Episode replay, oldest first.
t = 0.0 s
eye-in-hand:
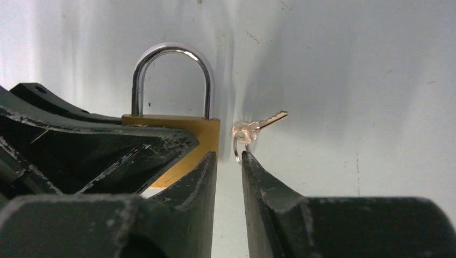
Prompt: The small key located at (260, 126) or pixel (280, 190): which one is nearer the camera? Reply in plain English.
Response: In the comparison between the small key located at (260, 126) and pixel (280, 190), the closer to the camera is pixel (280, 190).

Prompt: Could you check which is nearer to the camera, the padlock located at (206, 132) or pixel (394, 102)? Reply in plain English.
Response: From the camera's viewpoint, the closer of the padlock located at (206, 132) and pixel (394, 102) is pixel (394, 102).

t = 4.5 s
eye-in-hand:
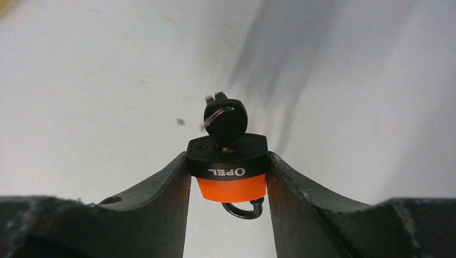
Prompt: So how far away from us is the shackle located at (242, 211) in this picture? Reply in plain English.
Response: The shackle located at (242, 211) lies at roughly 171 mm from the camera.

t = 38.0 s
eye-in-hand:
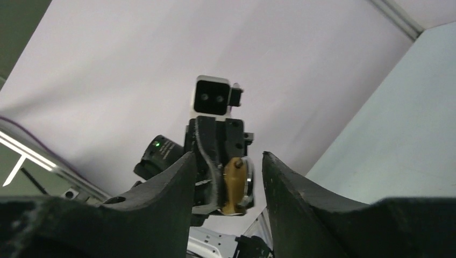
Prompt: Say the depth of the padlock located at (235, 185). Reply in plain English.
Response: The range from the camera to the padlock located at (235, 185) is 148 mm.

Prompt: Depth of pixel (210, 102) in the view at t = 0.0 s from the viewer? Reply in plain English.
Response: From the lens, pixel (210, 102) in the view at t = 0.0 s is about 185 mm away.

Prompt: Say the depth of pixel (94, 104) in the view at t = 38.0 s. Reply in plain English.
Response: Along the camera's viewing axis, pixel (94, 104) in the view at t = 38.0 s is 736 mm out.

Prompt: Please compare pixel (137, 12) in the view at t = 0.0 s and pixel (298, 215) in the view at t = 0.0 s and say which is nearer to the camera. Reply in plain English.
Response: Looking at pixel (137, 12) in the view at t = 0.0 s and pixel (298, 215) in the view at t = 0.0 s, the camera sits closer to pixel (298, 215) in the view at t = 0.0 s.

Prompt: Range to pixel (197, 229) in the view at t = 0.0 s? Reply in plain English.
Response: From where the picture was taken, pixel (197, 229) in the view at t = 0.0 s is about 65 mm away.

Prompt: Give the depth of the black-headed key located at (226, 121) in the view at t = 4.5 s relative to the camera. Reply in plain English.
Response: From the lens, the black-headed key located at (226, 121) in the view at t = 4.5 s is about 124 mm away.

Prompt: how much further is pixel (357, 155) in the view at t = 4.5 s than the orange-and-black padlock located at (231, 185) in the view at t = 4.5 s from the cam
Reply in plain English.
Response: With the orange-and-black padlock located at (231, 185) in the view at t = 4.5 s set to zero depth, pixel (357, 155) in the view at t = 4.5 s sits at 68 mm.

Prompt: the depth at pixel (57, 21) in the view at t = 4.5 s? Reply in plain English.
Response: Pixel (57, 21) in the view at t = 4.5 s has a depth from the camera of 196 mm.

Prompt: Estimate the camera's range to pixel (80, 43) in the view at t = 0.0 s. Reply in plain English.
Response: From the look of it, pixel (80, 43) in the view at t = 0.0 s is 277 mm from the camera.

